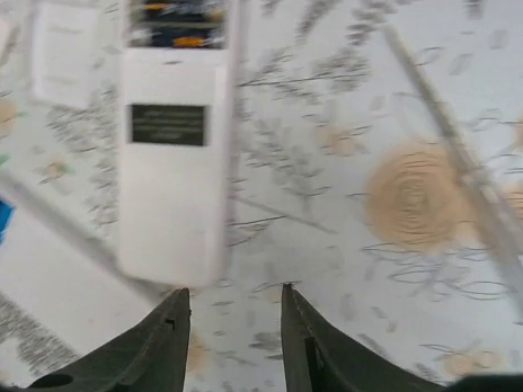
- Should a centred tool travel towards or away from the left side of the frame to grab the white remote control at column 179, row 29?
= towards
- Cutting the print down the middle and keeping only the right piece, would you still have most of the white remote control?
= no
